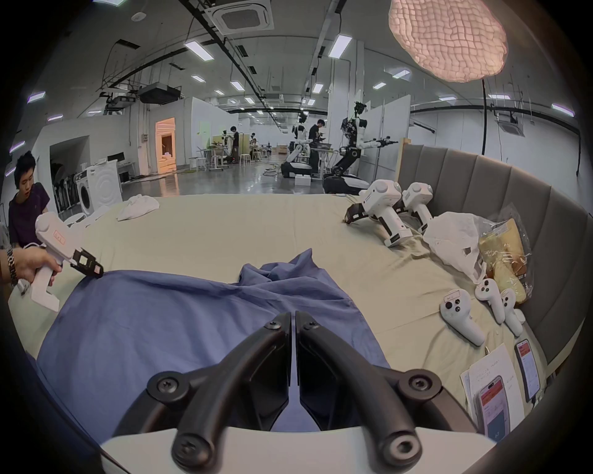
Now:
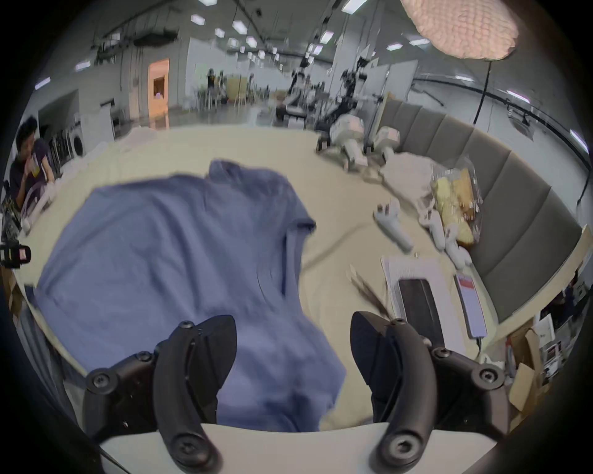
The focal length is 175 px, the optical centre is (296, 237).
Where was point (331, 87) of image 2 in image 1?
[330, 137]
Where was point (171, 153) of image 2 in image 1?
[173, 237]
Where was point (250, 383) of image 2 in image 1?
out of view
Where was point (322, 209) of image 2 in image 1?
[390, 329]
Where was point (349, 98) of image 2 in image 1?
[353, 148]
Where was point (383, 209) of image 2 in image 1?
[453, 305]
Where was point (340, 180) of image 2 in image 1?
[391, 267]
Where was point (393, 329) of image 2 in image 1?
on the gripper
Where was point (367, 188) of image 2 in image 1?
[418, 270]
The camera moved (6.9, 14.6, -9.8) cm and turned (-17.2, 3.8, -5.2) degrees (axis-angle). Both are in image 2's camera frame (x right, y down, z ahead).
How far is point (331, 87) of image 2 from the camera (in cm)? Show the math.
Match in image 1: (330, 137)
Lens distortion: too large to triangulate
Depth by eye ≈ 385.5 cm
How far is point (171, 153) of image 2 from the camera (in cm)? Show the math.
Match in image 1: (173, 237)
Lens distortion: too large to triangulate
Depth by eye ≈ 49.3 cm
